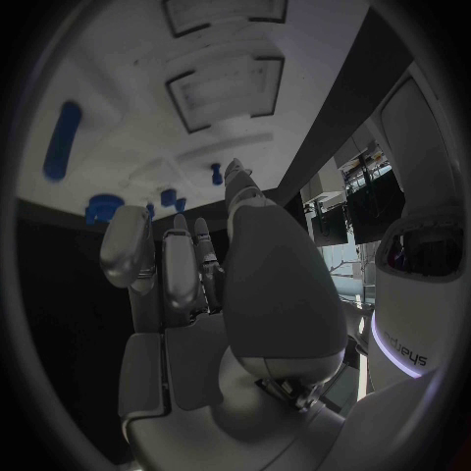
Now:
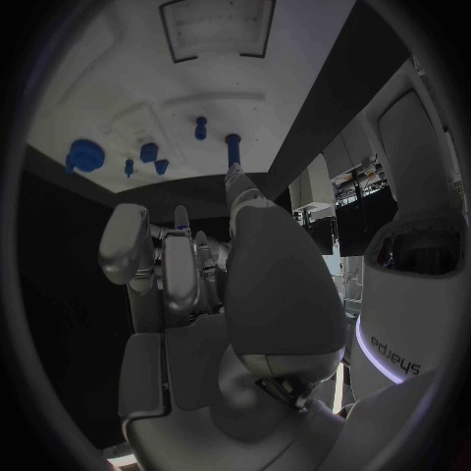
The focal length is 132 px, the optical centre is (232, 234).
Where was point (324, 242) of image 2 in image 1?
[338, 230]
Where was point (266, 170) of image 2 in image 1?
[276, 185]
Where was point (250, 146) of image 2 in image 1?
[261, 173]
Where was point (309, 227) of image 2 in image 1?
[322, 218]
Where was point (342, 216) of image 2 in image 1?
[354, 204]
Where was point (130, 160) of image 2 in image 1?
[150, 205]
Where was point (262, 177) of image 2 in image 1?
[273, 191]
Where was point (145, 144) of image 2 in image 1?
[164, 191]
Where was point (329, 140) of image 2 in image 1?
[334, 151]
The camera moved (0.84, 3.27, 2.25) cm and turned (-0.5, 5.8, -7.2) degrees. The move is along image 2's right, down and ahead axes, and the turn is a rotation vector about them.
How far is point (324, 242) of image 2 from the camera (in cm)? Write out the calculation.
In image 1: (338, 230)
Lens distortion: too large to triangulate
Estimated depth ≈ 135.5 cm
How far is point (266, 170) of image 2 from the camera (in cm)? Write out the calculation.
In image 1: (276, 185)
Lens distortion: too large to triangulate
Estimated depth ≈ 26.9 cm
